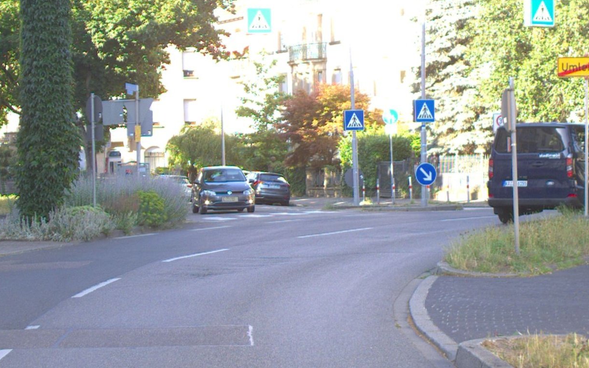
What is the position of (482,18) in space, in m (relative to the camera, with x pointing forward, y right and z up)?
(63.39, 7.15, 6.28)

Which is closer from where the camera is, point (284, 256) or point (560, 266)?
point (560, 266)

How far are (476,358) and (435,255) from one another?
12.1 meters

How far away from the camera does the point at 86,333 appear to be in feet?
49.9

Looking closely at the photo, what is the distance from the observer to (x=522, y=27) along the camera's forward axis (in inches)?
2210

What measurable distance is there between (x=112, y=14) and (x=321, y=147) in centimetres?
2676

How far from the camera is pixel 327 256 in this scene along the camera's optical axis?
82.3 feet

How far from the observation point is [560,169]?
31608 mm

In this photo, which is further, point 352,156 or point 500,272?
point 352,156

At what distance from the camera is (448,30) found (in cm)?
6326

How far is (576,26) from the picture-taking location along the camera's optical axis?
5456 cm

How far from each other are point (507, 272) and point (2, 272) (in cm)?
778

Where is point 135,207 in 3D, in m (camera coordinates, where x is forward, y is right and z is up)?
(33.97, -3.28, -0.48)

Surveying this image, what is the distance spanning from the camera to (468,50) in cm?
6390

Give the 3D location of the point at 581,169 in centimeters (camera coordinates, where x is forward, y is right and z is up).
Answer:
(3151, 541, 28)

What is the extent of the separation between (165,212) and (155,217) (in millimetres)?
398

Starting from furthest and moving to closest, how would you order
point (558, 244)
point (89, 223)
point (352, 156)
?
1. point (352, 156)
2. point (89, 223)
3. point (558, 244)

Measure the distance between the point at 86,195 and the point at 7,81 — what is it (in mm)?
35716

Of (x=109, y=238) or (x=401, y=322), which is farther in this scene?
(x=109, y=238)

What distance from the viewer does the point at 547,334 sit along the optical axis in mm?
14418

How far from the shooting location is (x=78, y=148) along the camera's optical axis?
3255 centimetres

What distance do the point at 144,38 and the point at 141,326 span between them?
39298 millimetres

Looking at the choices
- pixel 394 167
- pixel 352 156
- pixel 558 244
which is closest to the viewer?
pixel 558 244
